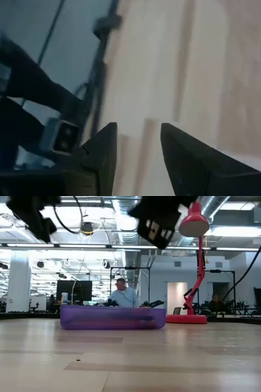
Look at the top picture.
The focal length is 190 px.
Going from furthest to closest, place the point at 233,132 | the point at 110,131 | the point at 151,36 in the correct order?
1. the point at 151,36
2. the point at 233,132
3. the point at 110,131

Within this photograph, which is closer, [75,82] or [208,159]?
[208,159]

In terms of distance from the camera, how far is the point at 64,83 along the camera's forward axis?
162.2 centimetres

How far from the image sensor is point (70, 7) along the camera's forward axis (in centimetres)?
200.0

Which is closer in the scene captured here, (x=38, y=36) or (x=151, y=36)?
(x=151, y=36)

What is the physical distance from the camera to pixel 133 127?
0.265 meters

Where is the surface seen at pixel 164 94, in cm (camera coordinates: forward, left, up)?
(26.2, -4.5, 0.5)

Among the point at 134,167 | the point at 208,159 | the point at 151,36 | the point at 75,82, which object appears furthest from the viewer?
the point at 75,82

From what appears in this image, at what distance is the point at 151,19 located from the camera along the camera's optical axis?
0.317 metres

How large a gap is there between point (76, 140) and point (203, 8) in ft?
0.873

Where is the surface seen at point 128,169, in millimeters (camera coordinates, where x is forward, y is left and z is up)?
(248, 3, -91)

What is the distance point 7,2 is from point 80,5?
177.3 centimetres

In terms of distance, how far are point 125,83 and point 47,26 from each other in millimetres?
2135

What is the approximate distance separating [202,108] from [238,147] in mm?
55

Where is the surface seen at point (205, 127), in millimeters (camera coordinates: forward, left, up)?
(226, -85, -33)

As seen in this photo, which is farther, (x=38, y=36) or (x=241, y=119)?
(x=38, y=36)

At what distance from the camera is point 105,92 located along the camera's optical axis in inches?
12.10

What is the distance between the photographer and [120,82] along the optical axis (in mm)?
301

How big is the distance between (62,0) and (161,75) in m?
2.287

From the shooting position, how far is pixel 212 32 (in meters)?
0.262

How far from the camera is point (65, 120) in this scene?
267 millimetres

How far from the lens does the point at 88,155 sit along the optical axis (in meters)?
0.066

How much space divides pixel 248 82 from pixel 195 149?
0.186 meters
